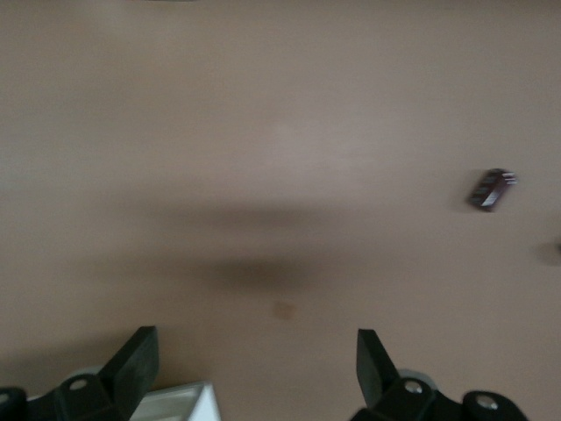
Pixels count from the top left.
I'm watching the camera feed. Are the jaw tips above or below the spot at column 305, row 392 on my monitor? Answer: In the image, the jaw tips are above the spot at column 305, row 392.
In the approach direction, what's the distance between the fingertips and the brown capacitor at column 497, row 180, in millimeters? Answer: 263 mm more.
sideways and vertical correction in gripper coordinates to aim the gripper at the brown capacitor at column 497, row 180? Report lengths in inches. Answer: It's 11 in to the right and 3 in up in the gripper's frame.
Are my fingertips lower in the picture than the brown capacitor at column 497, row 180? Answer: Yes.
